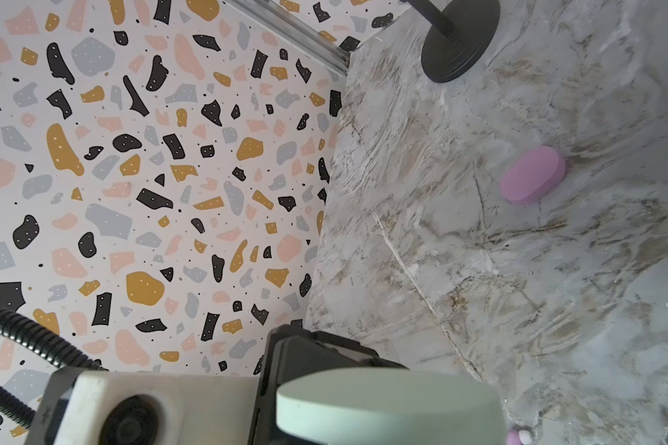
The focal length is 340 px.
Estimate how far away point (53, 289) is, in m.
0.540
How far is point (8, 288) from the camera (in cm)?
51.3
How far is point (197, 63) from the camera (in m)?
0.629
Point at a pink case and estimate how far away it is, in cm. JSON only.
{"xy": [536, 170], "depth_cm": 34.6}
